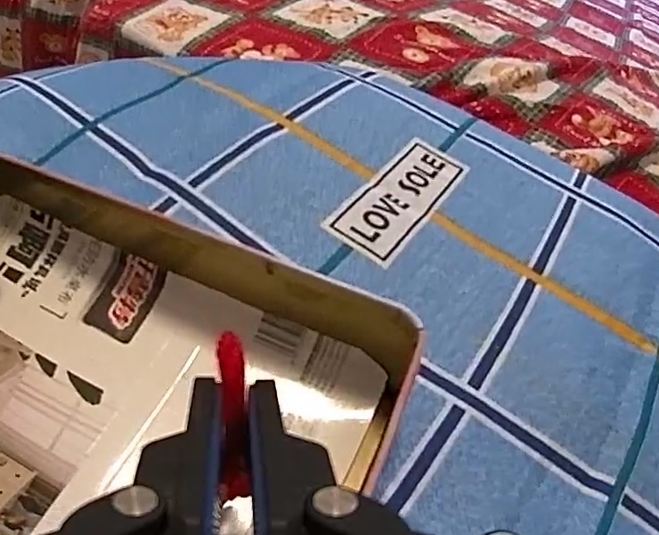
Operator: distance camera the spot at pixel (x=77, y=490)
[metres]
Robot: About 0.153 m
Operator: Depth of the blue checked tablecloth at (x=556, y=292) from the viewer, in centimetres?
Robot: About 24.5 cm
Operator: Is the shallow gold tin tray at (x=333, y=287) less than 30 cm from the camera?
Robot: Yes
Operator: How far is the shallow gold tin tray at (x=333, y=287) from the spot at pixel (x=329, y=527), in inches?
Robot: About 4.5 in
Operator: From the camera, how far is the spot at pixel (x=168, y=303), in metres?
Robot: About 0.205 m
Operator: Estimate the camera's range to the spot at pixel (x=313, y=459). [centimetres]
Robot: About 8.3 cm
